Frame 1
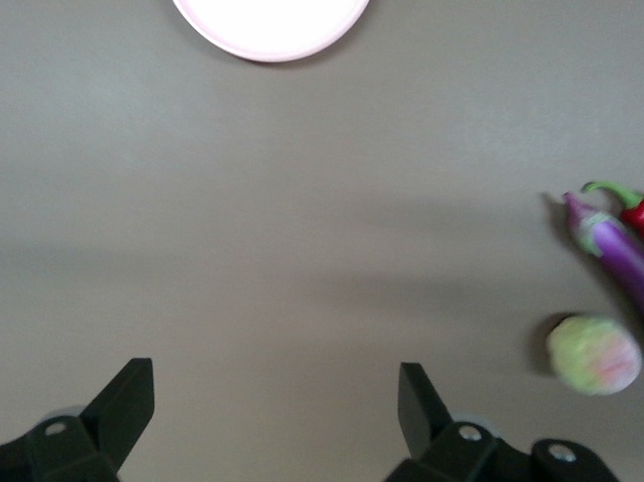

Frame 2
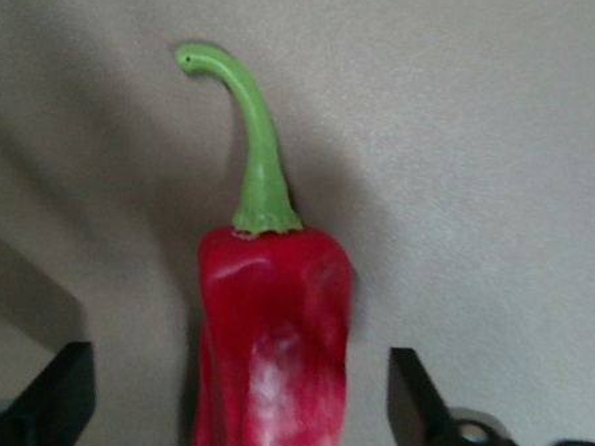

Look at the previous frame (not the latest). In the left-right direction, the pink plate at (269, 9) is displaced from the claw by 2.1 cm to the left.
